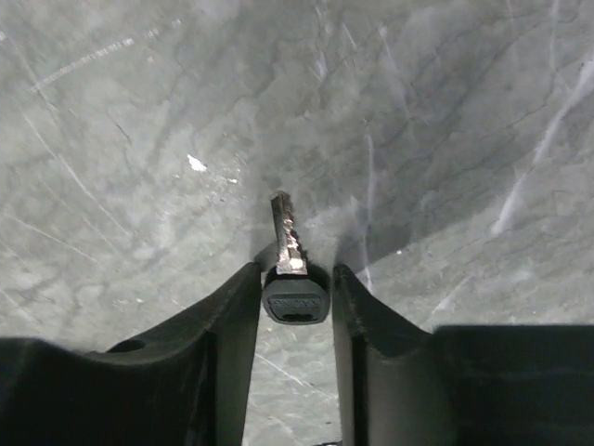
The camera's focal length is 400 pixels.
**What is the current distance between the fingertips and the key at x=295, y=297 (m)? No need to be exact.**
Roughly 0.01 meters

